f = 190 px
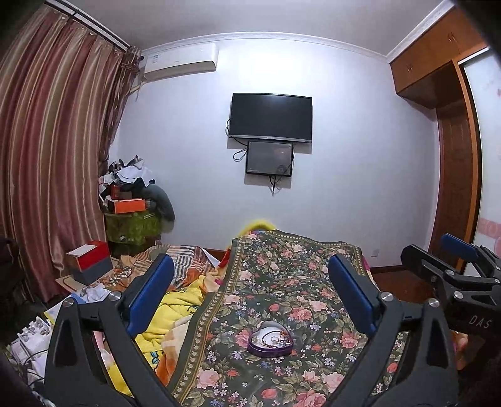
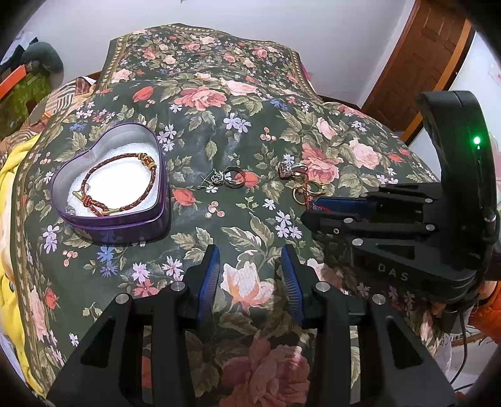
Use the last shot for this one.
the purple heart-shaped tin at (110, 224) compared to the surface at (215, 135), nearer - The purple heart-shaped tin at (110, 224)
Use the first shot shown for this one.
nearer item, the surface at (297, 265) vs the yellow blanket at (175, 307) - The yellow blanket at (175, 307)
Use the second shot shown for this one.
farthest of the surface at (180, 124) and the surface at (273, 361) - The surface at (180, 124)
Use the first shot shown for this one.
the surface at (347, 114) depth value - 150.4 centimetres
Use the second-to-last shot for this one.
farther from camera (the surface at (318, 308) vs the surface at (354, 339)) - The surface at (318, 308)
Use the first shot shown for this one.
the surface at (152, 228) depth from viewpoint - 156.2 centimetres
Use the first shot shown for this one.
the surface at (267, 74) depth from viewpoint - 151.8 centimetres
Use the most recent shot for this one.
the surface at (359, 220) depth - 12.0 centimetres
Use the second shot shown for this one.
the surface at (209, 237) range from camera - 12.8 centimetres
